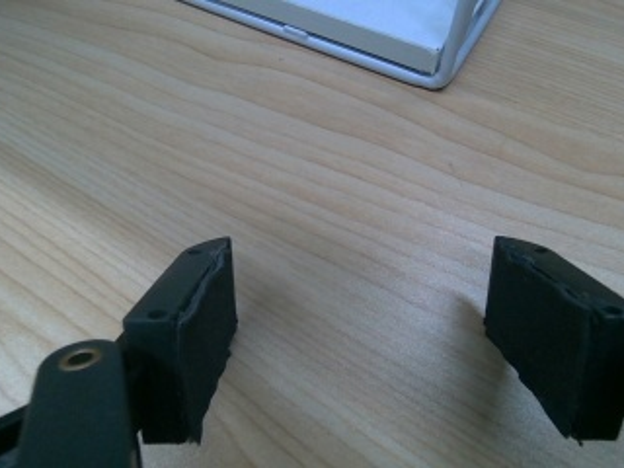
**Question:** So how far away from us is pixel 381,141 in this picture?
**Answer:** 5.3 inches or so.

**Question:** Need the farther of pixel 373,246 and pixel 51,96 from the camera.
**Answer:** Pixel 51,96 is farther.

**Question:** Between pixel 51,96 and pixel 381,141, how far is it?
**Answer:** I get 4.5 inches.

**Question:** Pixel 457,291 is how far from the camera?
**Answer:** It's 4.3 inches away.

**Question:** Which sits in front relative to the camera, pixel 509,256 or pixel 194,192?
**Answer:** It looks like pixel 509,256 is nearer.

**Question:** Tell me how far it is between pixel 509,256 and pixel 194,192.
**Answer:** approx 3.4 inches

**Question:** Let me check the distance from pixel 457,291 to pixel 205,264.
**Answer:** I'd say 2.6 inches.

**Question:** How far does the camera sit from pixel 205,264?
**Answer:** The depth is 2.9 inches.

